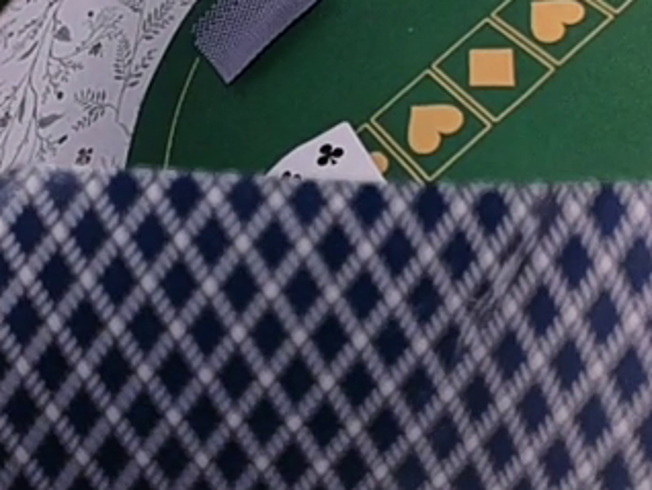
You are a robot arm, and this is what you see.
Measured in 3D, the distance from the point at column 148, row 353 to the point at column 423, row 273 is 1.9 cm.
In camera coordinates, the point at column 595, row 56 has a depth of 32.8 cm.
The point at column 423, row 273 has a depth from the camera of 4.7 cm.
Looking at the point at column 314, row 388 and the point at column 507, row 142, the one further back is the point at column 507, row 142.
distance from the point at column 450, row 162 to the point at column 314, row 388 is roughly 30.7 cm
Between the point at column 450, row 162 and the point at column 148, row 353, the one that comes first in depth is the point at column 148, row 353.
The z-distance from the camera to the point at column 177, row 44 is 47.7 cm.
